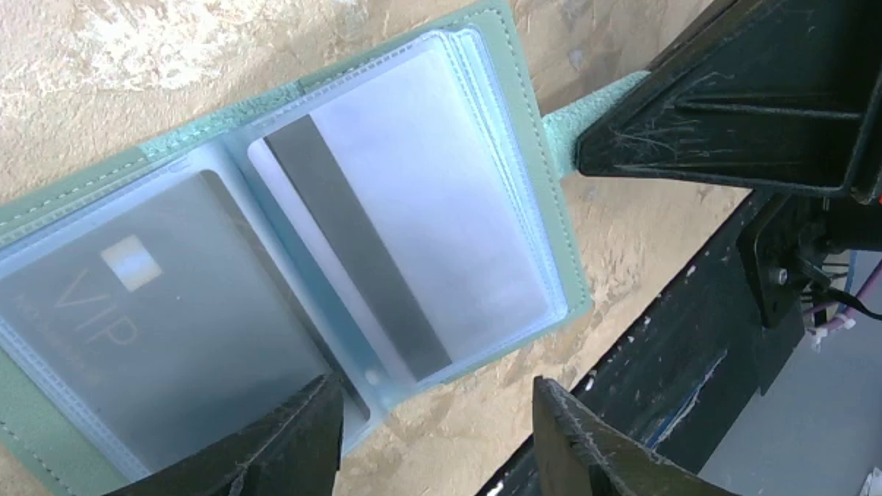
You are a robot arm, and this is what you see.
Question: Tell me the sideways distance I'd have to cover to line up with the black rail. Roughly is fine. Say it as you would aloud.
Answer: ninety-nine millimetres to the right

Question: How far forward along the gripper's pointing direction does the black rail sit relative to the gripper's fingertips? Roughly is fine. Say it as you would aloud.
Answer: seventy-six millimetres

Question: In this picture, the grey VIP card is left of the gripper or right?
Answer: left

